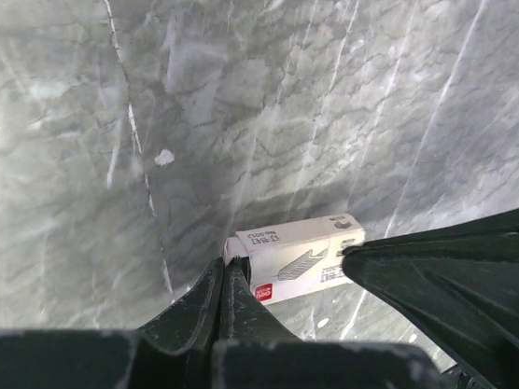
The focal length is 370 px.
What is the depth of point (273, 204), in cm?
16.8
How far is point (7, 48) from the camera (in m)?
0.103
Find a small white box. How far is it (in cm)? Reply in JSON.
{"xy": [294, 257], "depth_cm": 14.9}
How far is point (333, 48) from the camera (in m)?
0.150
